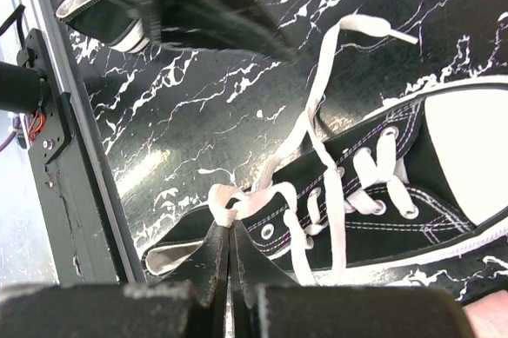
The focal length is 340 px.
- the black canvas sneaker at 402,190 depth along approach from the jaw tips: 2.7 cm
- the black canvas sneaker at 402,190 L/R of the fingertips: Right
- distance from fingertips to the pink cloth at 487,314: 14.1 cm
